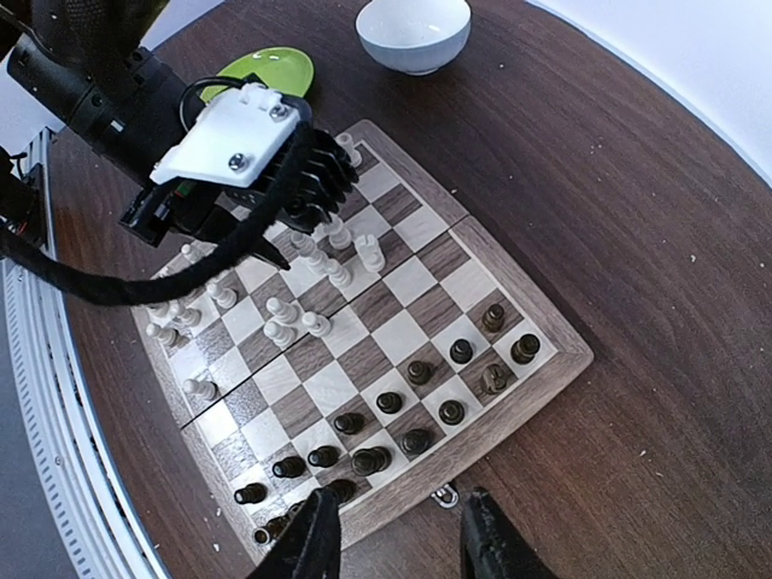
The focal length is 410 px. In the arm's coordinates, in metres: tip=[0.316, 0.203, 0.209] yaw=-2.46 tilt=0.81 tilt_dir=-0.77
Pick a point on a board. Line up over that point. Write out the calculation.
Board: pixel (401, 314)
Going straight down, the gripper lands at: (432, 468)
Error right in the image ~ -0.018 m
Error up in the image ~ 0.108 m
Image right, in the arm's axes = (cos(yaw), sin(yaw)) = (cos(-2.46), sin(-2.46)) = (-0.777, -0.630)
Image up, in the arm's axes = (-sin(yaw), cos(yaw)) = (0.630, -0.777)
Move = error right * image right + error up * image up = -0.018 * (-0.777, -0.630) + 0.108 * (0.630, -0.777) = (0.082, -0.073) m
Target = tip + move = (0.316, 0.203) + (0.082, -0.073) = (0.398, 0.130) m
Distance to move = sqrt(0.082**2 + (-0.073)**2) = 0.110 m
Lined up before the move (within 0.02 m)? 0.110 >= 0.02, so no
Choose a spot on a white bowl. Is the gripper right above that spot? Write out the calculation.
White bowl: pixel (427, 47)
Going straight down, the gripper lands at: (432, 468)
Error right in the image ~ 0.018 m
Error up in the image ~ 0.348 m
Image right, in the arm's axes = (cos(yaw), sin(yaw)) = (cos(-2.46), sin(-2.46)) = (-0.777, -0.630)
Image up, in the arm's axes = (-sin(yaw), cos(yaw)) = (0.630, -0.777)
Move = error right * image right + error up * image up = 0.018 * (-0.777, -0.630) + 0.348 * (0.630, -0.777) = (0.205, -0.282) m
Target = tip + move = (0.316, 0.203) + (0.205, -0.282) = (0.521, -0.079) m
Distance to move = sqrt(0.205**2 + (-0.282)**2) = 0.349 m
Lined up (within 0.02 m)? 0.349 >= 0.02, so no
